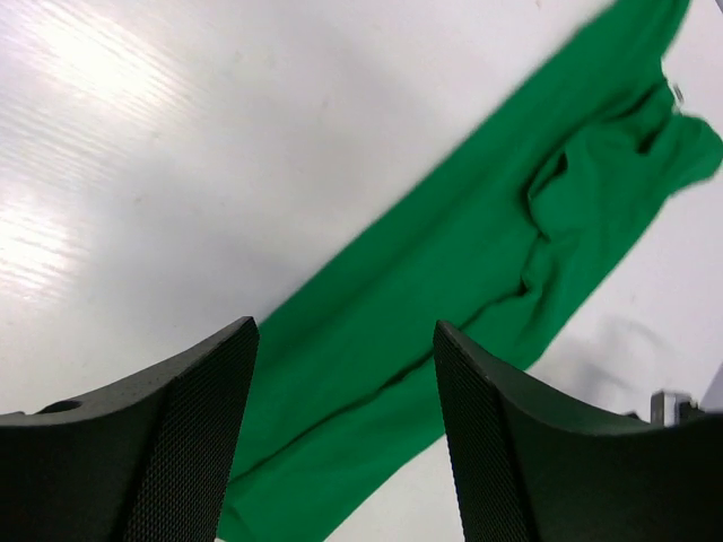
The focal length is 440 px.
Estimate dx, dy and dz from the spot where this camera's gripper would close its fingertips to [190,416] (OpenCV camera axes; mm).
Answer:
(-30, 13, -55)

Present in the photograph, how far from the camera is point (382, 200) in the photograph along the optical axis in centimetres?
34.0

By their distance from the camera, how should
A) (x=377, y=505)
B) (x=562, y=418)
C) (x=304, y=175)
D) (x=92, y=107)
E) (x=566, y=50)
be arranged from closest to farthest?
(x=562, y=418) → (x=92, y=107) → (x=304, y=175) → (x=566, y=50) → (x=377, y=505)

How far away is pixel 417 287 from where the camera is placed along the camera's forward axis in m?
0.37

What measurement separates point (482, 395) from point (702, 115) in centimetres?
55.1

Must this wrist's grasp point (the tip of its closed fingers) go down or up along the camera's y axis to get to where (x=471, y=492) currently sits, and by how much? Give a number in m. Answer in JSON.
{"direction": "down", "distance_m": 0.033}

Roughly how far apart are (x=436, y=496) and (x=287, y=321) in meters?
0.28

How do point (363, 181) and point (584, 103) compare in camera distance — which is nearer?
point (363, 181)

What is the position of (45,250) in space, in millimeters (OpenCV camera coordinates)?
(-185, -14, 258)

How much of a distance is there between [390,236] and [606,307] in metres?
0.30

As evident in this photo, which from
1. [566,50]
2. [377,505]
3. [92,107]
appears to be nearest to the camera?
[92,107]

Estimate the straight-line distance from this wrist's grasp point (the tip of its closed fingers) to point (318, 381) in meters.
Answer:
0.22

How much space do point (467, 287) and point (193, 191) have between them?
0.786 feet

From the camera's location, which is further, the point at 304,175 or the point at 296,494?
the point at 296,494

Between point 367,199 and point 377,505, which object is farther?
point 377,505

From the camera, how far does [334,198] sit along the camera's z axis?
32.4 centimetres

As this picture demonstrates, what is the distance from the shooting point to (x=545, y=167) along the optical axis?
388 mm

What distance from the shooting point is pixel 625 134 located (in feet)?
1.38

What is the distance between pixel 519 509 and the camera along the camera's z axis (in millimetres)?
71

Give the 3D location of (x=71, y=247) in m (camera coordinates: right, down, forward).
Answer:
(-0.173, -0.016, 0.263)

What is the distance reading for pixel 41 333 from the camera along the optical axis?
26.9 cm

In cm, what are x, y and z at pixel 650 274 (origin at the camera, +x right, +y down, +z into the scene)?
(33.8, 0.1, 51.0)

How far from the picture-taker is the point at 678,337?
1.885ft

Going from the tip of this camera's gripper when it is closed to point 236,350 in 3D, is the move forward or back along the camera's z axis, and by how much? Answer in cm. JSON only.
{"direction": "back", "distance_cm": 2.3}

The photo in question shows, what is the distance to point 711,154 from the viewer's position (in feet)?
1.48

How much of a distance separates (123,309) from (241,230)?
91 millimetres

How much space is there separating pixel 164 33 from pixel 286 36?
0.07m
